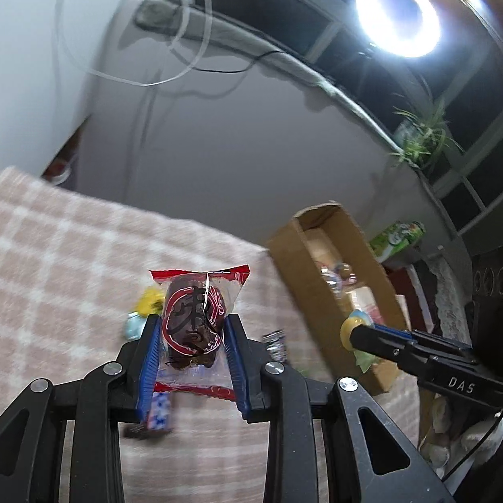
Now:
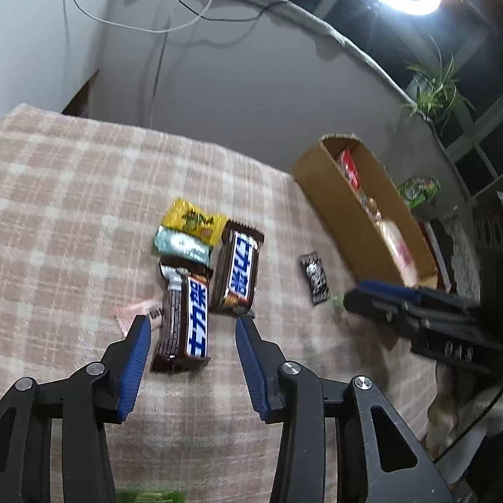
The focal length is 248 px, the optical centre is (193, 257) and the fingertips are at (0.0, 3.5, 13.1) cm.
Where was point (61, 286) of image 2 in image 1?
[46, 364]
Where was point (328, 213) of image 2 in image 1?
[297, 289]
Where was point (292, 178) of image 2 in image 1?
[266, 252]
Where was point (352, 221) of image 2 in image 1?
[318, 300]
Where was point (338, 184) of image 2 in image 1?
[307, 265]
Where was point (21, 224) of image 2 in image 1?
[9, 303]
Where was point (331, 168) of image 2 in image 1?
[302, 249]
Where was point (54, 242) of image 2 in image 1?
[38, 324]
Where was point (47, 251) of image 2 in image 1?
[33, 332]
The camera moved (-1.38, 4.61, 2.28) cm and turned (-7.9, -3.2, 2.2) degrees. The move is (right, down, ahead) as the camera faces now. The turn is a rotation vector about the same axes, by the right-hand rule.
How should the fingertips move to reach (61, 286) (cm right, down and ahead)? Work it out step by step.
In image 1: (46, 364)
Lens distortion: too large to triangulate
Depth by eye ≈ 15.3 cm
Right of the camera ≈ -9.1 cm
Down from the camera ≈ 2.0 cm
From the fingertips = (right, down, depth) − fingertips = (-9.1, 2.0, 15.3) − (0.0, 3.5, 13.1) = (-9.1, -1.5, 2.2) cm
If I closed now, would that point be between the fingertips? no
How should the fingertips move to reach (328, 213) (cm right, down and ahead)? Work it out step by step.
In image 1: (297, 289)
Lens distortion: too large to triangulate
Depth by eye ≈ 25.6 cm
Right of the camera ≈ 15.7 cm
Down from the camera ≈ -5.2 cm
From the fingertips = (right, down, depth) − fingertips = (15.7, -5.2, 25.6) − (0.0, 3.5, 13.1) = (15.7, -8.7, 12.5) cm
If I closed now, would that point be between the fingertips? no
